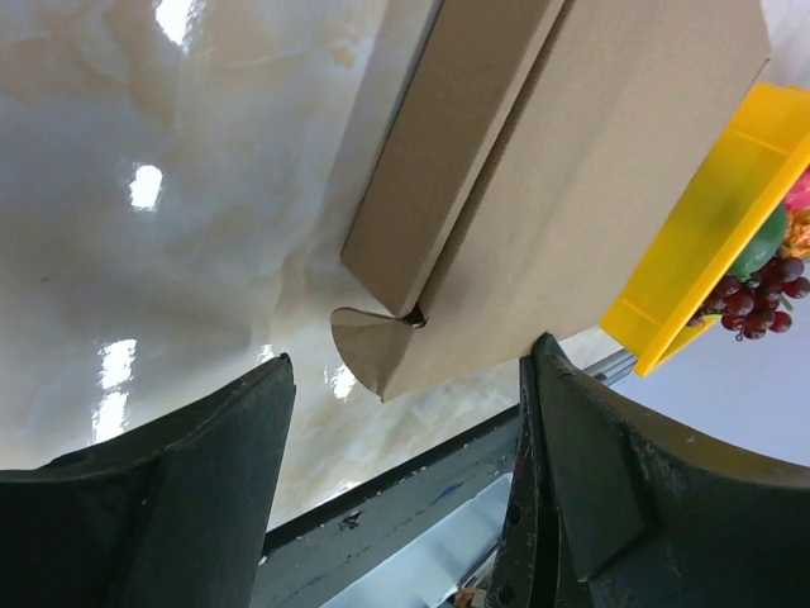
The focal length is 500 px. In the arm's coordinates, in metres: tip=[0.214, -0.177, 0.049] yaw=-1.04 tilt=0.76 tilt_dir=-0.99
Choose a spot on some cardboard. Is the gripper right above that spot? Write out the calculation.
Cardboard: pixel (634, 85)
Spot straight below the gripper: (396, 352)
Error right in the image ~ 0.087 m
Error up in the image ~ 0.059 m
Image right, in the arm's axes = (cos(yaw), sin(yaw)) = (cos(-1.04), sin(-1.04)) = (0.506, -0.862)
Image up, in the arm's axes = (-sin(yaw), cos(yaw)) = (0.862, 0.506)
Move = error right * image right + error up * image up = 0.087 * (0.506, -0.862) + 0.059 * (0.862, 0.506) = (0.095, -0.045) m
New position = tip + move = (0.214, -0.177) + (0.095, -0.045) = (0.309, -0.222) m
Distance to move = sqrt(0.095**2 + (-0.045)**2) = 0.105 m
Lined up (within 0.02 m)? 0.105 >= 0.02, so no
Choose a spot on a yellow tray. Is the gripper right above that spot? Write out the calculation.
Yellow tray: pixel (757, 158)
Spot straight below the gripper: (396, 352)
Error right in the image ~ 0.332 m
Error up in the image ~ -0.068 m (as if seen from straight overhead; perspective puts the point's pixel above the landing spot)
Image right, in the arm's axes = (cos(yaw), sin(yaw)) = (cos(-1.04), sin(-1.04)) = (0.506, -0.862)
Image up, in the arm's axes = (-sin(yaw), cos(yaw)) = (0.862, 0.506)
Move = error right * image right + error up * image up = 0.332 * (0.506, -0.862) + (-0.068) * (0.862, 0.506) = (0.109, -0.321) m
New position = tip + move = (0.214, -0.177) + (0.109, -0.321) = (0.323, -0.498) m
Distance to move = sqrt(0.109**2 + (-0.321)**2) = 0.339 m
Lined up (within 0.02 m)? 0.339 >= 0.02, so no
